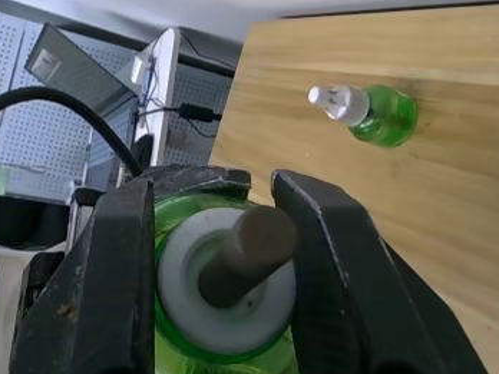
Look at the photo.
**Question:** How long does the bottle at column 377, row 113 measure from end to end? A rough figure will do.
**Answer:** 6 centimetres

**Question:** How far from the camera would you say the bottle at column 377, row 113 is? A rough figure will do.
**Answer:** 40 centimetres

